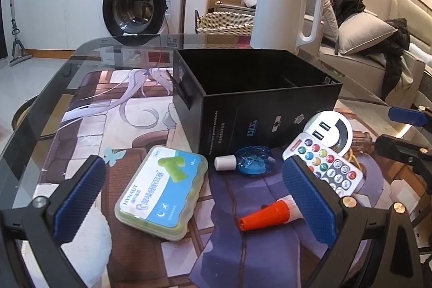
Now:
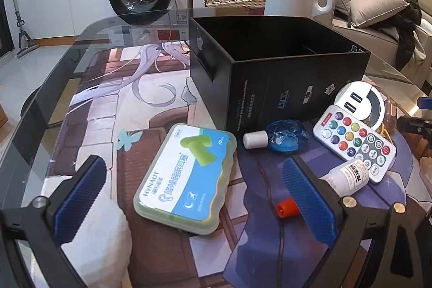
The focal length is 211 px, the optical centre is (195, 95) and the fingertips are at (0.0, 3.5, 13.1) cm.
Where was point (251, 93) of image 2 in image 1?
[221, 122]
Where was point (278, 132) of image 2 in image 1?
[246, 157]
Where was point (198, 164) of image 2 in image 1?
[172, 181]
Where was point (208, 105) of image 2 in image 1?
[186, 130]
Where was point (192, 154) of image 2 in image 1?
[167, 172]
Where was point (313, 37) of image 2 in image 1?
[291, 69]
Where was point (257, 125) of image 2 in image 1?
[227, 149]
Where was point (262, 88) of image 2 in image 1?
[231, 118]
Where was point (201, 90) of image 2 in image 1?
[181, 116]
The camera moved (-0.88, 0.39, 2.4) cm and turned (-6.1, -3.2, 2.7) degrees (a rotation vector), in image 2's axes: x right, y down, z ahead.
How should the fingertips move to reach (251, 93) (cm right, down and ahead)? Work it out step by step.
In image 1: (221, 122)
Lens distortion: too large to triangulate
Estimated depth ≈ 15.0 cm
Right of the camera = (x − centre x) × depth ÷ focal length = (251 − 195) × 15.0 ÷ 211 = 4.0 cm
Down from the camera = (y − centre y) × depth ÷ focal length = (93 − 95) × 15.0 ÷ 211 = -0.1 cm
Offset = (right, down, depth) − fingertips = (4.0, -0.1, 15.0) − (0.0, 3.5, 13.1) = (4.0, -3.6, 1.9) cm
Between the fingers? no
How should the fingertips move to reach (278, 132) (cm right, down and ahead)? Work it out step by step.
In image 1: (246, 157)
Lens distortion: too large to triangulate
Estimated depth ≈ 16.1 cm
Right of the camera ≈ 6.8 cm
Down from the camera ≈ 3.0 cm
Offset = (right, down, depth) − fingertips = (6.8, 3.0, 16.1) − (0.0, 3.5, 13.1) = (6.8, -0.5, 3.0) cm
Between the fingers? no
